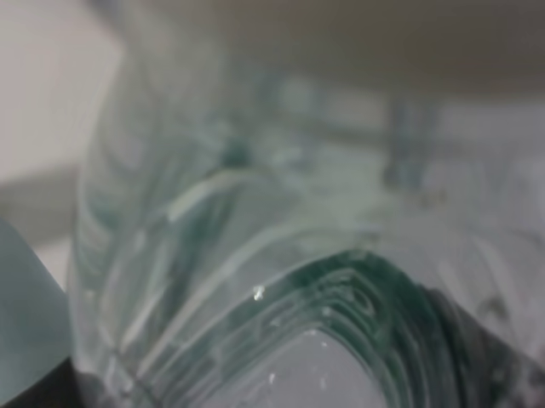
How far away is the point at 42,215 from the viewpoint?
0.906 feet

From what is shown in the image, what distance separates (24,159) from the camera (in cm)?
24.3

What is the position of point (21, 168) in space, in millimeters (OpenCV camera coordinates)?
(-118, -17, 245)

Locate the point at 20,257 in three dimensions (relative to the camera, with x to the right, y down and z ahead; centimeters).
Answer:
(-12.9, 2.7, 26.7)

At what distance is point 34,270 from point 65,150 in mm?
64

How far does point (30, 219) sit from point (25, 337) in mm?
63

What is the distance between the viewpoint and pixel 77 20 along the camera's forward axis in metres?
0.215

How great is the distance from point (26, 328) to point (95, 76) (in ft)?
0.399

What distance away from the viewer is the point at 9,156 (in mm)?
236

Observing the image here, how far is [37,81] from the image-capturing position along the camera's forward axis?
220mm

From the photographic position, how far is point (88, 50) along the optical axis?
0.751 feet

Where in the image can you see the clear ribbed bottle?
(281, 256)

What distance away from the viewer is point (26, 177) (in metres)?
0.251

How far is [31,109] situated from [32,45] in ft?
0.101

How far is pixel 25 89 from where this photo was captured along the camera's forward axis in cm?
21.9
